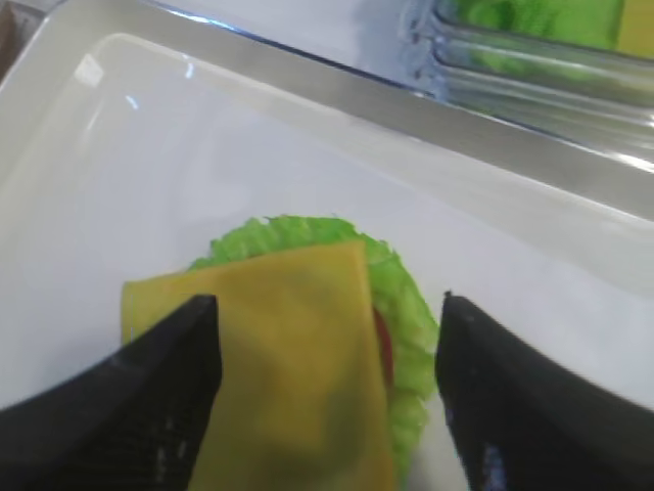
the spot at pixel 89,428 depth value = 6 centimetres
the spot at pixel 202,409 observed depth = 11 centimetres
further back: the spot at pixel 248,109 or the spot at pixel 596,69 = the spot at pixel 248,109
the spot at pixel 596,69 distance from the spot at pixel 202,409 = 16 centimetres
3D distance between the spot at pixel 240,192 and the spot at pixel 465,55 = 12 centimetres
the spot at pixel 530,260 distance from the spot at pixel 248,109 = 15 centimetres
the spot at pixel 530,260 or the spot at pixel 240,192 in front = the spot at pixel 530,260
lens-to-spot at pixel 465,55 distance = 17 centimetres
